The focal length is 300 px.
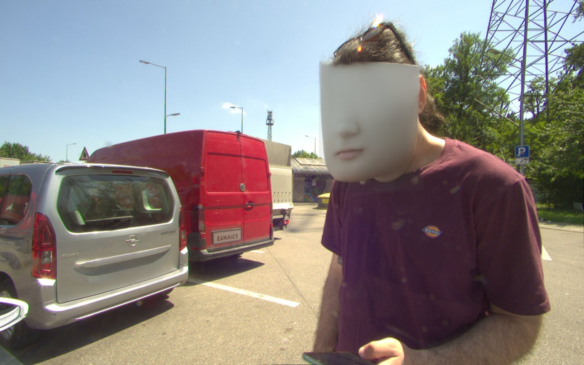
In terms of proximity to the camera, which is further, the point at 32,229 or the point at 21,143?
the point at 21,143

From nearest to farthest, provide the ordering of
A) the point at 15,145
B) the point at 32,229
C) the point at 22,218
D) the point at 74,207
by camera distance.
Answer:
the point at 32,229
the point at 74,207
the point at 22,218
the point at 15,145

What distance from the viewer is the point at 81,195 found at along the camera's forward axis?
3.20m

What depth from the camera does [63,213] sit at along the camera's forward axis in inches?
108

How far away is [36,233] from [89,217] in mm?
543

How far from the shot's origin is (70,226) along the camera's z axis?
2854 millimetres

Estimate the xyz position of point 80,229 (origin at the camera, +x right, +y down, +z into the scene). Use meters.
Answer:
(-2.05, 0.38, 2.88)

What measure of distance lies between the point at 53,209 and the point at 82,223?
310 mm

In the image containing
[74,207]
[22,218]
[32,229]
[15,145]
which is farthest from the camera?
[15,145]

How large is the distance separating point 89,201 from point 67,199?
44cm

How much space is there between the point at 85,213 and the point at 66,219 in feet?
1.27

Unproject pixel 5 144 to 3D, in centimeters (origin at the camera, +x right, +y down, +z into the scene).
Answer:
(-6256, -902, 6502)

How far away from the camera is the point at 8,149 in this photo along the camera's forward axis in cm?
6637

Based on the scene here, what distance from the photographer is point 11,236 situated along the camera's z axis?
2.82 meters

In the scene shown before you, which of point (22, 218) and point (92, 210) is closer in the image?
point (92, 210)

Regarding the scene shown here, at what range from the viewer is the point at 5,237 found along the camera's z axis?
2.87 meters

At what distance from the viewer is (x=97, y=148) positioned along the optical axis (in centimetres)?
724

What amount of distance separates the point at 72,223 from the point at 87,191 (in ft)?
1.56

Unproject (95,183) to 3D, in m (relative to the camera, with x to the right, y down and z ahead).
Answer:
(-2.08, -0.05, 3.16)

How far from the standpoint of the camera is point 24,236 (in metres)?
2.65

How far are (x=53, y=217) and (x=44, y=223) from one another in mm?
81

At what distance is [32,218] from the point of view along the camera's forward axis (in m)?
2.68
